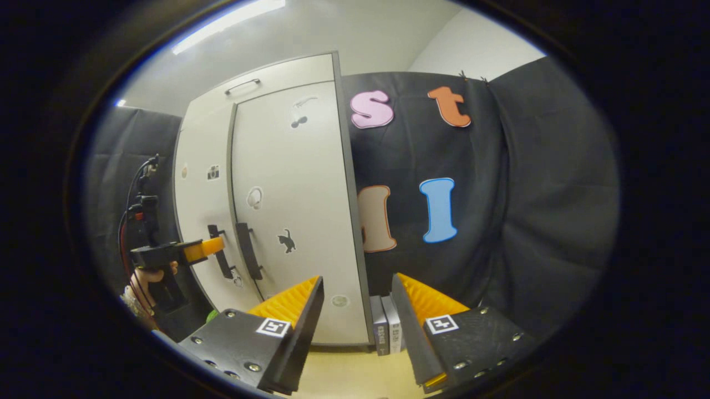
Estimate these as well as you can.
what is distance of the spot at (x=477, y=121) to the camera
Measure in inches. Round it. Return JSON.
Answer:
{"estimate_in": 25}
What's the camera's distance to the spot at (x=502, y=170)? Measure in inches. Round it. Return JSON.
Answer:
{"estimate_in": 25}
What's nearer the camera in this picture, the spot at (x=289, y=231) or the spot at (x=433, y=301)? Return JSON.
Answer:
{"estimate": "spot at (x=433, y=301)"}
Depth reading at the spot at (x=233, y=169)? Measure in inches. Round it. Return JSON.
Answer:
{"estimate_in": 13}
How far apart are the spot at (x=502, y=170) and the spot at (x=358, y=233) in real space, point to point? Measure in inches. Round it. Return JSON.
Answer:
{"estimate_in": 31}
